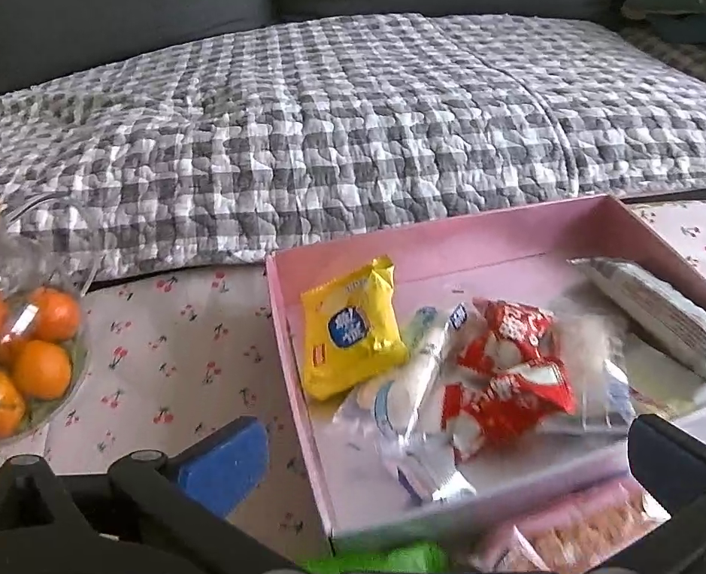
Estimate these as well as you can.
Q: Where in the image can you see the checked quilt?
A: (377,117)
Q: Work out how far the yellow packet at (351,328) is from the camera's viewpoint. I need it in mm.
A: 305 millimetres
